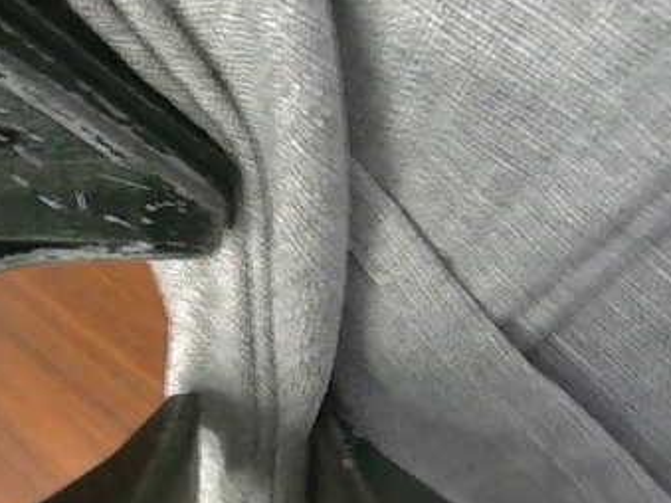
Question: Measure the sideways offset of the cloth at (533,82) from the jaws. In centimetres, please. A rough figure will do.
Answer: 4 cm right, roughly.

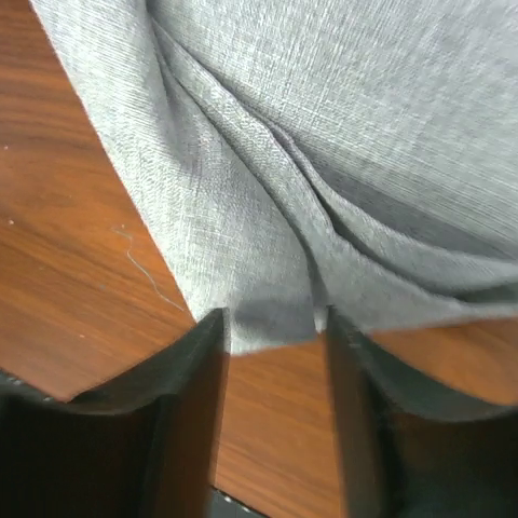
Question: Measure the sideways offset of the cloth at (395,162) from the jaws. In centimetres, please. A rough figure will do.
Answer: 4 cm right, roughly.

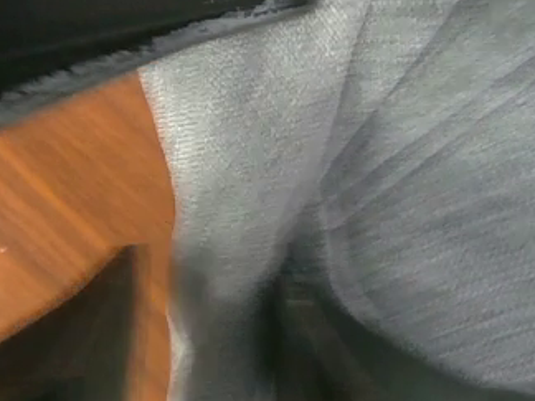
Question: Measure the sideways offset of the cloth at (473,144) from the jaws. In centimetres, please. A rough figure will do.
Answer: 5 cm right, roughly.

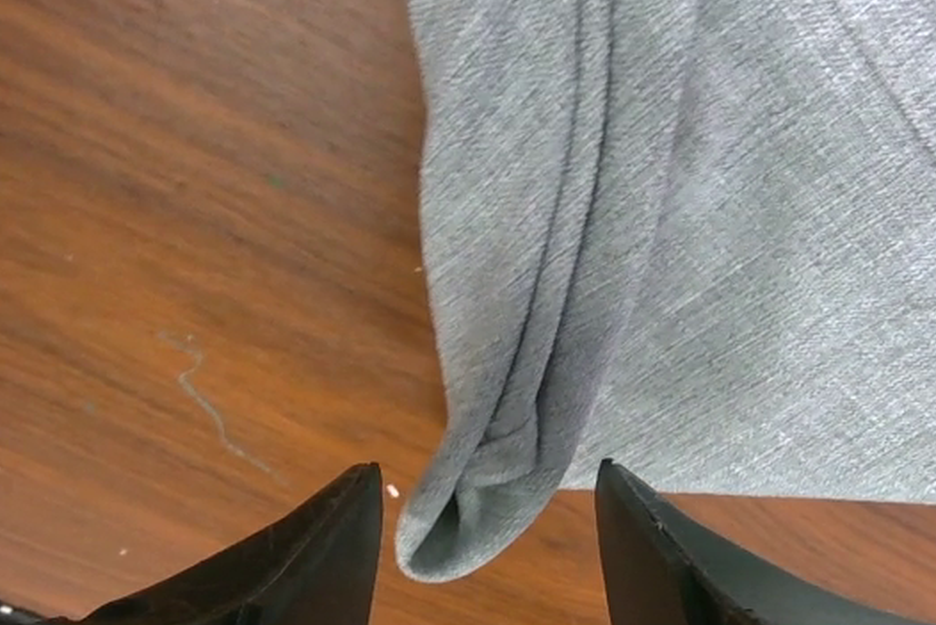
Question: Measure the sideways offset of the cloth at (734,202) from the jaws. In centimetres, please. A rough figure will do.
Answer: 5 cm right, roughly.

